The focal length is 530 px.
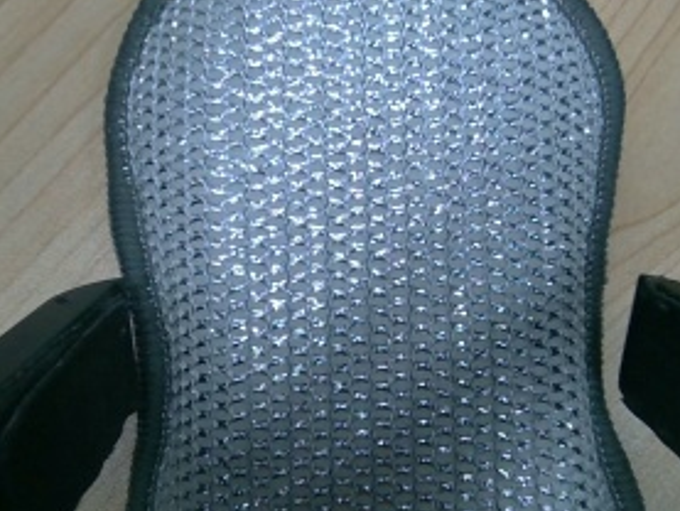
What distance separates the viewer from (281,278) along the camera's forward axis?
8.4 cm

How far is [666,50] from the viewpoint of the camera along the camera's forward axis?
0.430 feet

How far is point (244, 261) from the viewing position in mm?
84

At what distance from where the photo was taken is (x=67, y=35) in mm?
125

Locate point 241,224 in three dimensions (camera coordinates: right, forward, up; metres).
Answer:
(-0.016, 0.084, 0.005)

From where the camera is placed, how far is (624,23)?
0.431 feet

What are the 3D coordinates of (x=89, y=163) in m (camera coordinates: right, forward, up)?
(-0.059, 0.124, 0.022)

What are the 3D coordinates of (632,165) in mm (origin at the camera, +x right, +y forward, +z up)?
(69, 129, 21)

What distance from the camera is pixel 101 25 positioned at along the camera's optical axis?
12.6 cm

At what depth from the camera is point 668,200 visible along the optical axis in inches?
5.07

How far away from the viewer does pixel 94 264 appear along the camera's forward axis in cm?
12.2

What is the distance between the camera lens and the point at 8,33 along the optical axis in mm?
125
